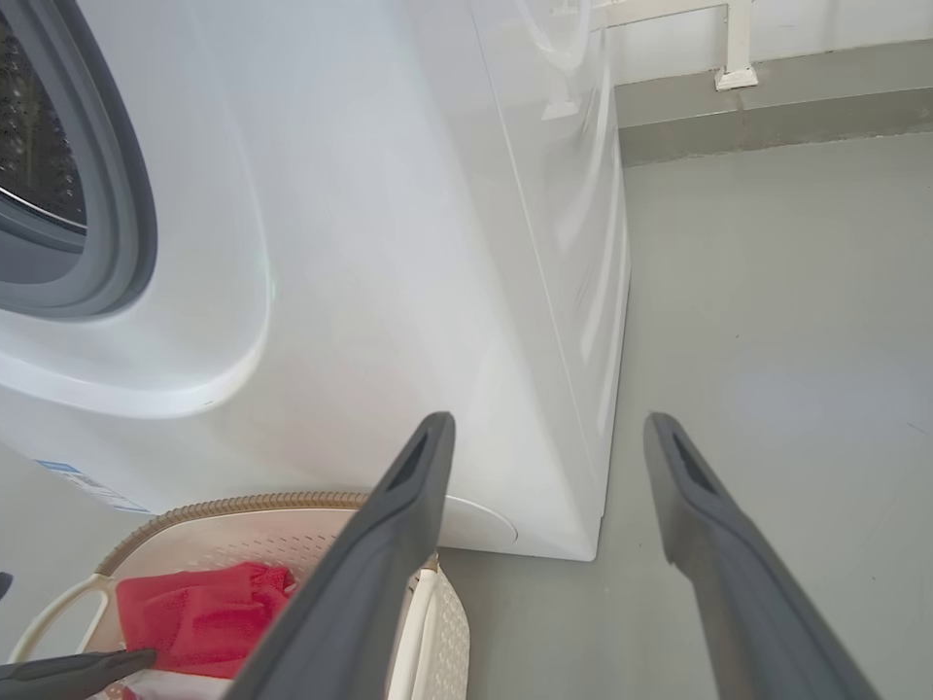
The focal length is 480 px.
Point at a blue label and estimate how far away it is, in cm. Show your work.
Pixel: (71, 473)
Edges: (47, 461), (137, 512)
Size in pixels = sqrt((137 - 47)^2 + (512 - 461)^2) = 103 px
True size ≈ 10.1 cm
Distance = focal length * true size / size in pixels = 480 * 10.1 / 103 = 47.1 cm
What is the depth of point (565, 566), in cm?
38.9
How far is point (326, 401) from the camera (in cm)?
26.0
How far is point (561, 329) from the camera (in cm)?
26.1
